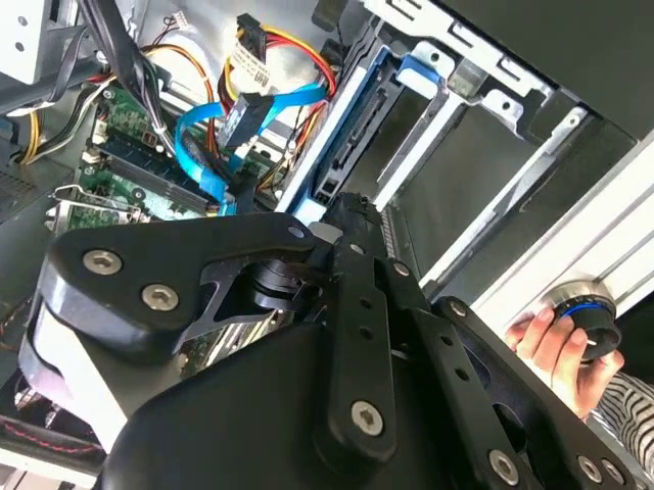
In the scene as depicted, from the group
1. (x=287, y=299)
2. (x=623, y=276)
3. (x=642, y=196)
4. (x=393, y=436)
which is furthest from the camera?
(x=623, y=276)

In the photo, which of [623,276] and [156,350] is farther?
[623,276]

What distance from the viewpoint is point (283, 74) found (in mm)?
307

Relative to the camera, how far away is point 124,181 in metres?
0.345

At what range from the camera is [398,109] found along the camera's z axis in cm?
17.1

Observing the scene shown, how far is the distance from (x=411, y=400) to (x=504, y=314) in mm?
395

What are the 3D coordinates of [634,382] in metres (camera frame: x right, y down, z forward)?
(0.486, 0.219, 0.630)

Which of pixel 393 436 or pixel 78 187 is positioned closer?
pixel 393 436

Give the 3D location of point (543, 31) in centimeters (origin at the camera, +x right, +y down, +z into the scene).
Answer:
(7.3, -7.1, 13.5)

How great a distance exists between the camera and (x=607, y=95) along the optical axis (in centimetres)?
14.5

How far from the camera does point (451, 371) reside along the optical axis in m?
0.083

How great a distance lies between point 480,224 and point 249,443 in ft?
0.501

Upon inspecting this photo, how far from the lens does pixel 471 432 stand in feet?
0.228

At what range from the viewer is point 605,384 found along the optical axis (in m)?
0.415

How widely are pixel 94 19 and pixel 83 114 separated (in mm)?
148

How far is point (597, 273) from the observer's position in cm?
39.9

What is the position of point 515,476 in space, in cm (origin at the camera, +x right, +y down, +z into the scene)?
(3.1, 3.8, 6.5)

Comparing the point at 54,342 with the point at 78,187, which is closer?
the point at 54,342

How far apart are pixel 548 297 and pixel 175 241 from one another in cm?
42.0

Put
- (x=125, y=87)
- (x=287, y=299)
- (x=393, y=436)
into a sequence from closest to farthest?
1. (x=393, y=436)
2. (x=287, y=299)
3. (x=125, y=87)

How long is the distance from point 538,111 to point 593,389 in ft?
1.258

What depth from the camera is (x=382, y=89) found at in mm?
169

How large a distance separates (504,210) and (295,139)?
138 millimetres
